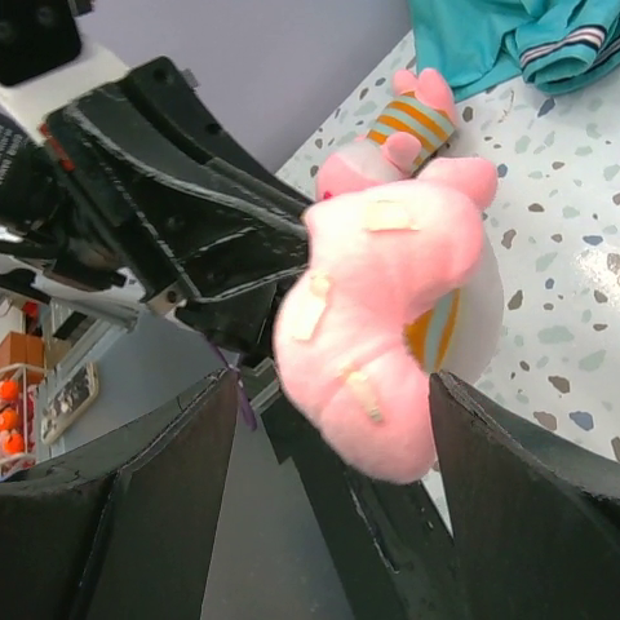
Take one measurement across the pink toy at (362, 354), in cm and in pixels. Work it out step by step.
True size ≈ 8.8 cm
Edges: (340, 455), (402, 181)
Apparent size = √((402 − 340)² + (455 − 181)²) = 281 px
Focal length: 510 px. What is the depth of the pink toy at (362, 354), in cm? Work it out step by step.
Distance = focal length × true size ÷ apparent size = 510 × 8.8 ÷ 281 = 16.0 cm
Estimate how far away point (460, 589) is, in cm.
38.6
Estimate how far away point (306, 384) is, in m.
0.16
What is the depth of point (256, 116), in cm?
68.7
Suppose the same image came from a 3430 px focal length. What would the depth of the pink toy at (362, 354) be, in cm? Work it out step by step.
Distance = focal length × true size ÷ apparent size = 3430 × 8.8 ÷ 281 = 107.4 cm
